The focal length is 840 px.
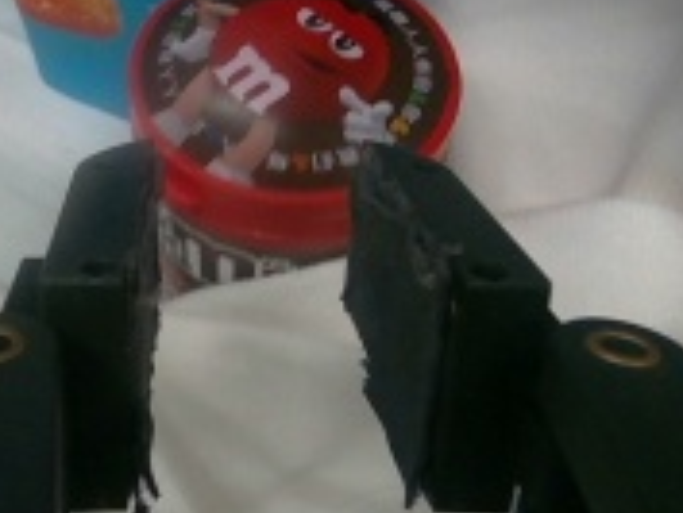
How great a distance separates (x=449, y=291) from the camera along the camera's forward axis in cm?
7.7

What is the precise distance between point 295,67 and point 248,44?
1.1 centimetres

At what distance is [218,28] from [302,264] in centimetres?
4.9

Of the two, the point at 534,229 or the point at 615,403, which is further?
the point at 534,229

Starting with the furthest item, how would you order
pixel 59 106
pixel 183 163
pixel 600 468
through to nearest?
1. pixel 59 106
2. pixel 183 163
3. pixel 600 468

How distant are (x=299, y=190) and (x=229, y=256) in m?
0.024

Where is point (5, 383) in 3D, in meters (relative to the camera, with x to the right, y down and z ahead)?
(-0.026, 0.010, 0.062)

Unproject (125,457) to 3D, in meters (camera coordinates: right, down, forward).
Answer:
(-0.019, 0.018, 0.074)

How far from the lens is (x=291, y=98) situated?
0.154 m

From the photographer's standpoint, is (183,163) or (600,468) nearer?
(600,468)

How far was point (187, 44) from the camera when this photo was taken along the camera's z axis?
0.159 meters

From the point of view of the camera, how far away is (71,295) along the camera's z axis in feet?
0.233

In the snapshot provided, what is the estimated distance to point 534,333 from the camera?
0.252 ft

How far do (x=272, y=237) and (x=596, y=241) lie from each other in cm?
5.8

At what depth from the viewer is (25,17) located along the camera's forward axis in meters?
0.221

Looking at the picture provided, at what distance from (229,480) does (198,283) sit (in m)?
0.041

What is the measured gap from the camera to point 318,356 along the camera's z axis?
0.509 ft

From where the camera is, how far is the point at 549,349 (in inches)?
2.95

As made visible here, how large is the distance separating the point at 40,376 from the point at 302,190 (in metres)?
0.087

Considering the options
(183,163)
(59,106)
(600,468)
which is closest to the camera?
(600,468)

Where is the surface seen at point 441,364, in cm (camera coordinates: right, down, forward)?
(0.8, 0.9, 7.8)

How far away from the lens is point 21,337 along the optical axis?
67mm

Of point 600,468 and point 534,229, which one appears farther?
point 534,229
